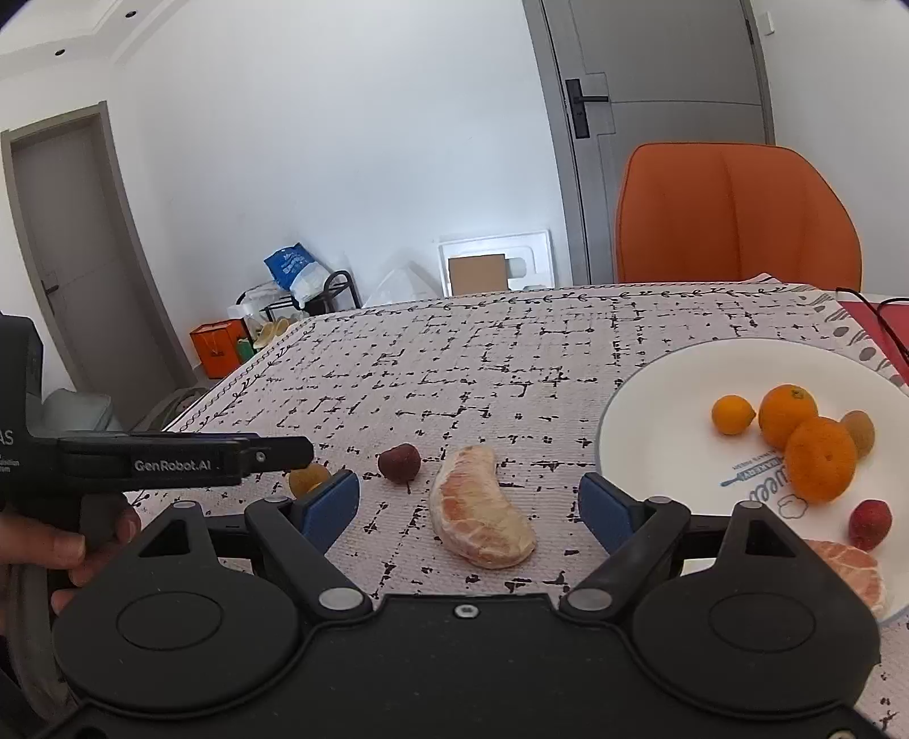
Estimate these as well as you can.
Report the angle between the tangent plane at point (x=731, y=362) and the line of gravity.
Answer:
Roughly 53°.
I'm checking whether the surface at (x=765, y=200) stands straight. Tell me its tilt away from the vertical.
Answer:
Roughly 21°.
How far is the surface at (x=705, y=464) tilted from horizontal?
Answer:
Roughly 6°.
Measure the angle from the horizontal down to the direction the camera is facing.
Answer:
Roughly 29°.
